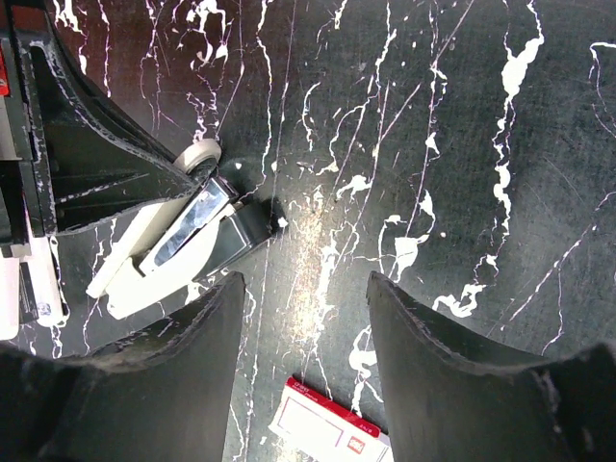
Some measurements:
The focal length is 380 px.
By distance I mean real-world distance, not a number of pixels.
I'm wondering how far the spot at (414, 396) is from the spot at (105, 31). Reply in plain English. Going straight from the spot at (105, 31) to the spot at (414, 396) covers 31.9 cm.
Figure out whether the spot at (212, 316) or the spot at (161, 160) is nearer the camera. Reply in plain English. Depth-wise, of the spot at (161, 160) and the spot at (212, 316), the nearer is the spot at (212, 316).
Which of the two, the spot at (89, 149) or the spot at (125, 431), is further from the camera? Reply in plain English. Seen from the camera, of the spot at (89, 149) and the spot at (125, 431) the further one is the spot at (89, 149).
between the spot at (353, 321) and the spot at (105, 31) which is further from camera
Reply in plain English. Of the spot at (353, 321) and the spot at (105, 31), the more distant from the viewpoint is the spot at (105, 31).
